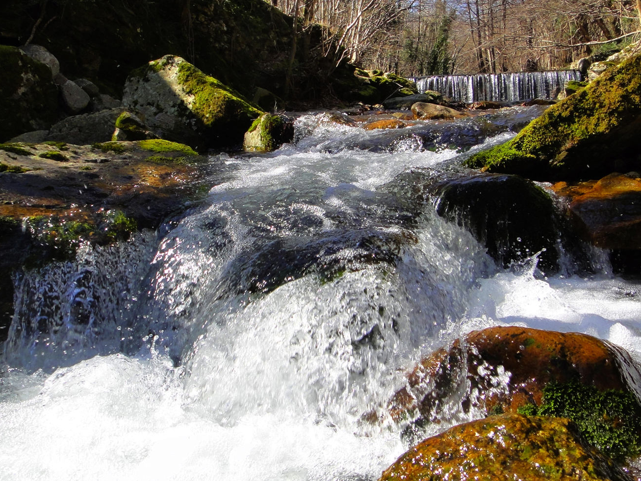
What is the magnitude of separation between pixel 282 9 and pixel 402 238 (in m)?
13.3

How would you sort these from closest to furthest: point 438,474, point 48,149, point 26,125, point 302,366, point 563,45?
point 438,474, point 302,366, point 48,149, point 26,125, point 563,45

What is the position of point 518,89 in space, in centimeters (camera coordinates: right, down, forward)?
(608, -466, 1423)

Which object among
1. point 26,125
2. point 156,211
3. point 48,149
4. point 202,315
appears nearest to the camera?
point 202,315

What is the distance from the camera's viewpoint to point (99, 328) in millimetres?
3306

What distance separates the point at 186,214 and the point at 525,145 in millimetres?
3472

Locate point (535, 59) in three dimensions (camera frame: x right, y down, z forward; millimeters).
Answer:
(10404, -8773, 22281)

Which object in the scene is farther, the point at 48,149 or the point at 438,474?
the point at 48,149

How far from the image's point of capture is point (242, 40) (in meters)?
12.5

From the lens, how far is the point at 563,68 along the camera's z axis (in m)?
18.3

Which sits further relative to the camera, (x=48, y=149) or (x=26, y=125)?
(x=26, y=125)

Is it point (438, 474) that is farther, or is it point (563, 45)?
point (563, 45)

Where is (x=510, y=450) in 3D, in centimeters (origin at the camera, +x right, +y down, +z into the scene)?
(62, 67, 161)

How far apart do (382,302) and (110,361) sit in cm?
176

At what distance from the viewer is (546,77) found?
46.2 ft

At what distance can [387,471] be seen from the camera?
1701 millimetres

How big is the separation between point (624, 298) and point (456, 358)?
2.05 m

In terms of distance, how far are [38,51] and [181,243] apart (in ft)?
19.6

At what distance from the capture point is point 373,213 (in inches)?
168

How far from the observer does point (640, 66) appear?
13.9ft

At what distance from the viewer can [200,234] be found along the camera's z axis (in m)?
3.82

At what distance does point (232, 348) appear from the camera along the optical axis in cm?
298

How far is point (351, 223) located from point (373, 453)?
6.67 ft
